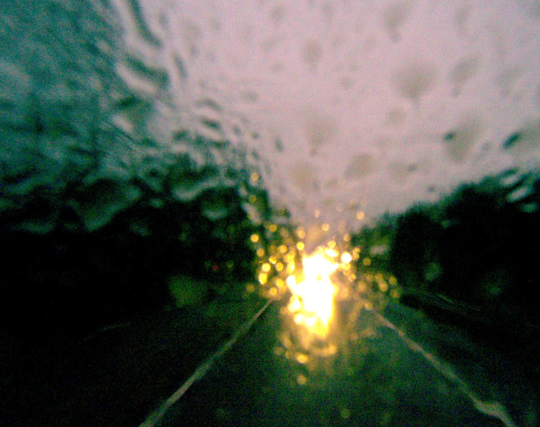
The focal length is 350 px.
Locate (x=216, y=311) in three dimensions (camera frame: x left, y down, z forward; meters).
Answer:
(1.96, 3.62, 12.87)

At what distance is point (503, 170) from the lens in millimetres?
33403

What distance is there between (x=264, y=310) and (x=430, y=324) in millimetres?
5471

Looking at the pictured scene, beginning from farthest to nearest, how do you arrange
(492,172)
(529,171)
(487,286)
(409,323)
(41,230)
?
1. (492,172)
2. (529,171)
3. (487,286)
4. (41,230)
5. (409,323)

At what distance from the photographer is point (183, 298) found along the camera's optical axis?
2039 centimetres

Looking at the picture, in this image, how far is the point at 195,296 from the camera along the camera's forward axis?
765 inches

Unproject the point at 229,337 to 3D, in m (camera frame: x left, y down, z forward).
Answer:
(0.94, 2.86, 7.95)

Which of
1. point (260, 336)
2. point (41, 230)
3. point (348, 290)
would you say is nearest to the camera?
point (260, 336)

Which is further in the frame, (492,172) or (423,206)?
(423,206)

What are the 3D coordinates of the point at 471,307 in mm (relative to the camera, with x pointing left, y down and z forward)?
(-7013, 3274, 11317)

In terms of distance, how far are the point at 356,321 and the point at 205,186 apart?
3388cm

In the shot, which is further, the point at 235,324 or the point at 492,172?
the point at 492,172

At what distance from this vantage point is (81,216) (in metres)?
19.3

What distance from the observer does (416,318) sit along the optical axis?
9108 mm

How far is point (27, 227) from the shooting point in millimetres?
14787

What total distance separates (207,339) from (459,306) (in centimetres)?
877

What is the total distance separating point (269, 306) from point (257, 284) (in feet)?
45.0

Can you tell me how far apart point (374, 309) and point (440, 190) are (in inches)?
1411

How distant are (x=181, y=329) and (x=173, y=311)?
448 cm

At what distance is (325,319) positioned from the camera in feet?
30.6

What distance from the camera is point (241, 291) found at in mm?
21154

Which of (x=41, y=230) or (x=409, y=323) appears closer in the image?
(x=409, y=323)

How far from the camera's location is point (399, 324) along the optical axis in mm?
8476
